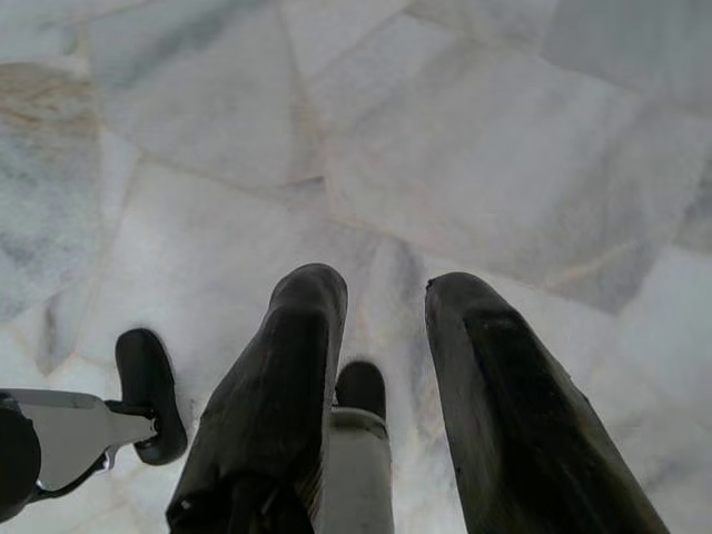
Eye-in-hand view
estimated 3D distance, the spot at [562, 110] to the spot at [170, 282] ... 634 mm
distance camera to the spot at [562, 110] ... 667 mm
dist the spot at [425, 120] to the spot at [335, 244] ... 229 mm
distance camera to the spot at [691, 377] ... 626 mm
